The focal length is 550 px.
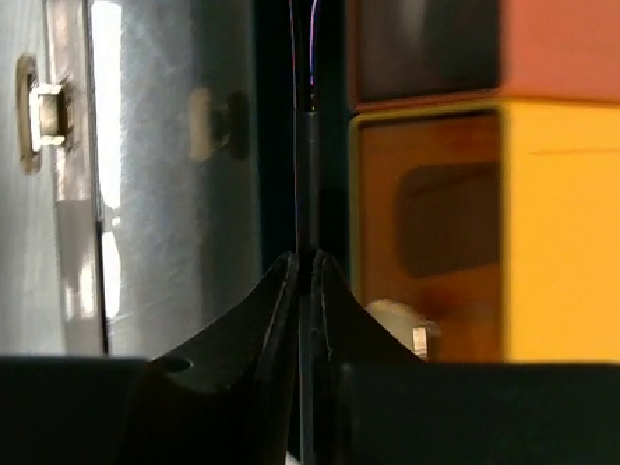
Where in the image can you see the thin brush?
(306, 69)

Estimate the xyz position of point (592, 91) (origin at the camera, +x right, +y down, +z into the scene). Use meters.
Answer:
(0.089, -0.044, 0.165)

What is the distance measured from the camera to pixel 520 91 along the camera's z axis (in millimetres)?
147

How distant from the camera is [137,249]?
328 mm

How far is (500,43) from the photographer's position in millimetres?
146

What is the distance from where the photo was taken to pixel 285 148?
279 millimetres

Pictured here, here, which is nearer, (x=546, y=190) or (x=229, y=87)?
(x=546, y=190)

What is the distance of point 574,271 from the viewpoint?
169mm

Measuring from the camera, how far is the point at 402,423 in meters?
0.039

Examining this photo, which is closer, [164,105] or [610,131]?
[610,131]

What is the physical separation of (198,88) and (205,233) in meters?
0.090

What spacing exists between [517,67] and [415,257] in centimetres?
6.8

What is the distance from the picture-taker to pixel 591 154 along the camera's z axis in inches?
6.60

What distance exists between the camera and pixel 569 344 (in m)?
0.170

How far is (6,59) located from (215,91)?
0.110 meters

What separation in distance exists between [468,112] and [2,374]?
0.144 m

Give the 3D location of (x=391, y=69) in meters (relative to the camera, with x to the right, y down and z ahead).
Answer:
(0.028, -0.055, 0.182)

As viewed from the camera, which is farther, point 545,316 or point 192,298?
point 192,298
